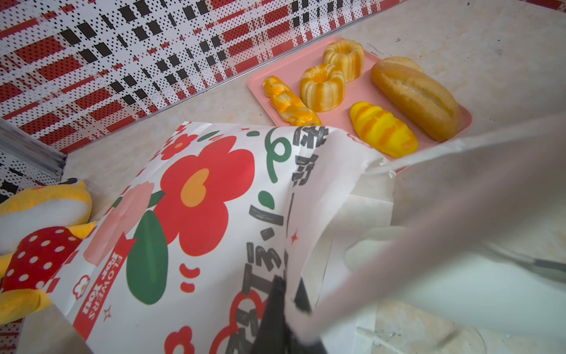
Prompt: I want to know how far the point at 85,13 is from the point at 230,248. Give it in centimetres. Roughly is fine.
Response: 52 cm

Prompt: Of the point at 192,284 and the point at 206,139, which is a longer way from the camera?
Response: the point at 206,139

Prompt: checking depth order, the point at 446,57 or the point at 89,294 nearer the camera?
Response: the point at 89,294

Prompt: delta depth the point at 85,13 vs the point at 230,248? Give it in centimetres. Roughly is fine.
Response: 25 cm

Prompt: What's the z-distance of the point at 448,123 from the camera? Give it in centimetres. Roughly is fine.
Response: 28 cm

